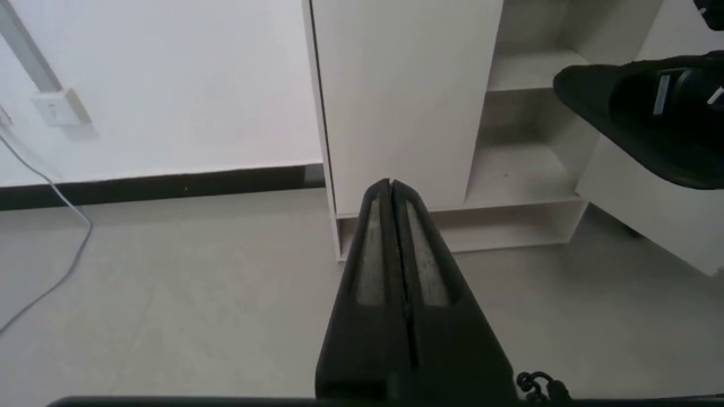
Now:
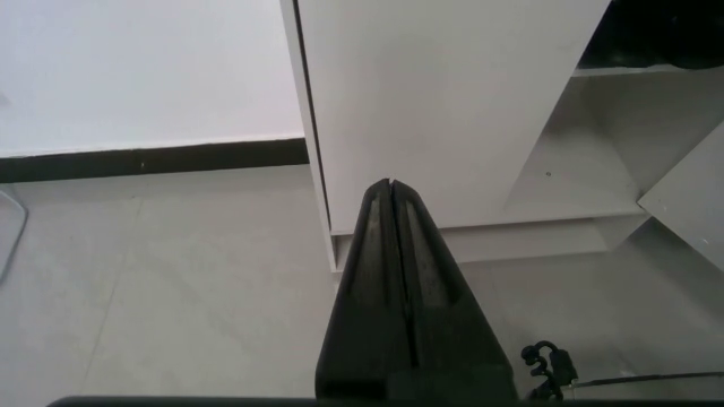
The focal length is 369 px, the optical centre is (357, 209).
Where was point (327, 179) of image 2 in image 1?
[334, 166]
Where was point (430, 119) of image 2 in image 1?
[402, 117]
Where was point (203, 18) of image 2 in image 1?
[245, 72]
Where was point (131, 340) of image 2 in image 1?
[175, 315]
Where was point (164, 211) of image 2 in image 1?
[202, 223]
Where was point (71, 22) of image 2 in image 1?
[154, 76]
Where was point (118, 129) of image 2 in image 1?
[172, 157]
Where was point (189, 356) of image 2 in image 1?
[222, 325]
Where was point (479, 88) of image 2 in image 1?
[431, 94]
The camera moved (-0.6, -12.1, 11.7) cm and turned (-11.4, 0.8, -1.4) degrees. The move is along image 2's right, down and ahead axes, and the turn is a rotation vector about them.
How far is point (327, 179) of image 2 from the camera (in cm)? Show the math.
Match in image 1: (334, 166)
Lens distortion: small
Corrected for the turn = (334, 166) rotated by (11.4, -0.8, 1.4) degrees = (330, 88)
Disparity in y = 88 - 179 = -91 px
Pixels from centre = 88 - 209 = -121 px
Depth = (focal length * move down - pixels from centre * move ahead) / disparity = (369 * (-12.1) - (-121) * 11.7) / (-91) = (-4464.9 - (-1415.7)) / (-91) = -3049.2 / (-91) = 33.5 cm
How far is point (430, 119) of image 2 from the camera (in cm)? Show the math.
Match in image 1: (402, 117)
Lens distortion: small
Corrected for the turn = (402, 117) rotated by (11.4, -0.8, 1.4) degrees = (403, 35)
Disparity in y = 35 - 119 = -84 px
Pixels from centre = 35 - 209 = -174 px
Depth = (focal length * move down - pixels from centre * move ahead) / disparity = (369 * (-12.1) - (-174) * 11.7) / (-84) = (-4464.9 - (-2035.8)) / (-84) = -2429.1 / (-84) = 28.9 cm
